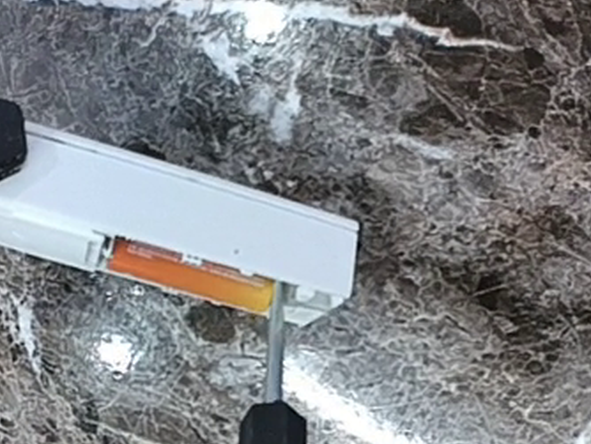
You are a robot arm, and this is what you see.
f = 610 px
- Estimate the true distance between the remote at pixel (160, 209) and the battery at pixel (191, 271).
- 21 mm
- Depth of the remote at pixel (160, 209) from the viewer?
- 134 mm
- Is the battery at pixel (191, 271) more than 300 mm from where the picture was taken? Write 1 for yes and 0 for no.
- 0
- Less than 89 mm from the camera: is that where pixel (133, 204) is? Write 1 for yes and 0 for no.
- 0
- How far does pixel (363, 9) sit from pixel (358, 160)?
- 44 mm
- What's the depth to pixel (222, 236)?
- 138 mm
